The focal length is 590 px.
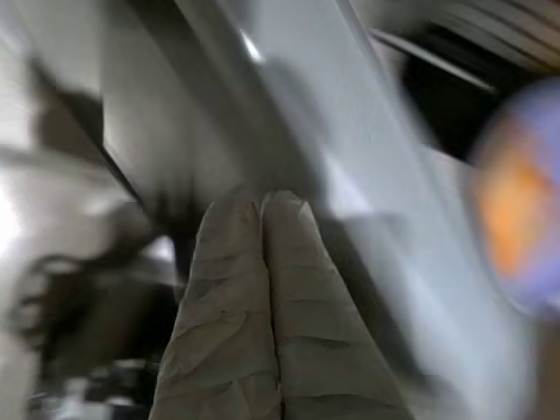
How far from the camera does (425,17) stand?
17.21 inches

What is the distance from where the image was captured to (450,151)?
53.0 cm

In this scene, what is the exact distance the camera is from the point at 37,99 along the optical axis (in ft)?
1.262

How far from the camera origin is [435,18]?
43.2 centimetres

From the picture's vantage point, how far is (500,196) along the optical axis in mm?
541

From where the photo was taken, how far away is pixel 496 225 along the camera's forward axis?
1.784 ft

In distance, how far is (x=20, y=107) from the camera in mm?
380

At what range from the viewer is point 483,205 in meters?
0.539
